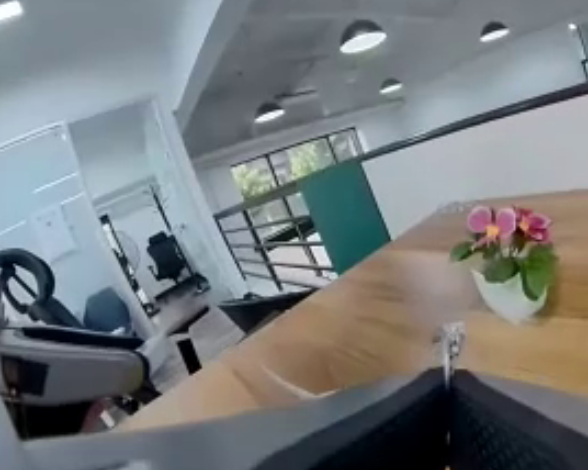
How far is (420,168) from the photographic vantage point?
0.959 metres

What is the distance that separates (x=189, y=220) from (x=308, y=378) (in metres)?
3.778

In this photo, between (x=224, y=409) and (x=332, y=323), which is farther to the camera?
(x=332, y=323)

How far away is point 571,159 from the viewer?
0.535 metres

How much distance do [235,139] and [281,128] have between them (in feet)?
2.520

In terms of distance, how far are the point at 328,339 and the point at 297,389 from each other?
10.8 cm

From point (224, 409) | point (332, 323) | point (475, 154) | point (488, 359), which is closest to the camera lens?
point (488, 359)

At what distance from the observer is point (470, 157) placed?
77.9 cm

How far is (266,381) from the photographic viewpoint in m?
0.491

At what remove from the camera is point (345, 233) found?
1575 mm

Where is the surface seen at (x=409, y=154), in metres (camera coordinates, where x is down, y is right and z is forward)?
(-0.251, 0.342, 0.974)

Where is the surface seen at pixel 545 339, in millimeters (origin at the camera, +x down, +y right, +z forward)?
(117, 245, 267)

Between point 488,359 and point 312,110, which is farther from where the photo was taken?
point 312,110

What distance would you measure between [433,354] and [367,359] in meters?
0.093

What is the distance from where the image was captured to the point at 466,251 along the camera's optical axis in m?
0.323

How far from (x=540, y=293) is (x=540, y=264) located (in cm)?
2.9

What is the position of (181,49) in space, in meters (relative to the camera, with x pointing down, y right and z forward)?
(-1.529, -1.076, 2.834)

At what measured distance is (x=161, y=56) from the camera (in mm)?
3369

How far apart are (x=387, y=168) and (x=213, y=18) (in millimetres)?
1660

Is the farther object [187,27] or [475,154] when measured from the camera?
[187,27]

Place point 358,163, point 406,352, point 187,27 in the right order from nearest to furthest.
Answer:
point 406,352 → point 358,163 → point 187,27

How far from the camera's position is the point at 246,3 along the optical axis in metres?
1.887

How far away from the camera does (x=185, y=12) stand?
2.480 meters
